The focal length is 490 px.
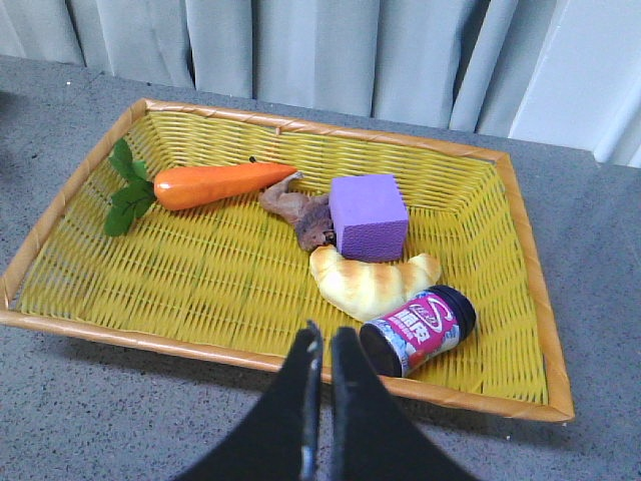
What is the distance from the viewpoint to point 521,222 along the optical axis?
423 mm

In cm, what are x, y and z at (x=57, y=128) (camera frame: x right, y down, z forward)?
(-31.4, -11.9, 58.3)

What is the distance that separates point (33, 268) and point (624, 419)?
18.35 inches

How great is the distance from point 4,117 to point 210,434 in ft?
1.55

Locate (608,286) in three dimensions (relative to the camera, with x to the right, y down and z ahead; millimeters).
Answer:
(281, 56, 490)

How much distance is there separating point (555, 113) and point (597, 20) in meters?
0.12

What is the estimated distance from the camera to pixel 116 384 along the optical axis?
0.37m

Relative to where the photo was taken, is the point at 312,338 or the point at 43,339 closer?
the point at 312,338

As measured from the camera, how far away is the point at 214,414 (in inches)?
14.12

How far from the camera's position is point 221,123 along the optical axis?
0.52 m

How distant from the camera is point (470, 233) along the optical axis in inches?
19.32

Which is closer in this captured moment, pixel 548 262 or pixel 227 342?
pixel 227 342

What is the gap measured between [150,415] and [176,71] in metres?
0.46

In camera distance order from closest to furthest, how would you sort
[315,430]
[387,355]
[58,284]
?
1. [315,430]
2. [387,355]
3. [58,284]

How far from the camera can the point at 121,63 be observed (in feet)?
2.16

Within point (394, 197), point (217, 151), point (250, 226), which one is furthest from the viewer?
point (217, 151)

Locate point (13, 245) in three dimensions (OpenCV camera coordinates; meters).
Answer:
(-0.283, 0.014, 0.451)

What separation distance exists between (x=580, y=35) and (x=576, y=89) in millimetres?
68

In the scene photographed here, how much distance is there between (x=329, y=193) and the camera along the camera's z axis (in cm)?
48.1

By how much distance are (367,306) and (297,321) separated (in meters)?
0.06

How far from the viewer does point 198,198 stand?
47.7 cm

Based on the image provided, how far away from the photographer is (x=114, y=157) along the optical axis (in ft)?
1.52

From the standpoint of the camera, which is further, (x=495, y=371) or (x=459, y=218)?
(x=459, y=218)
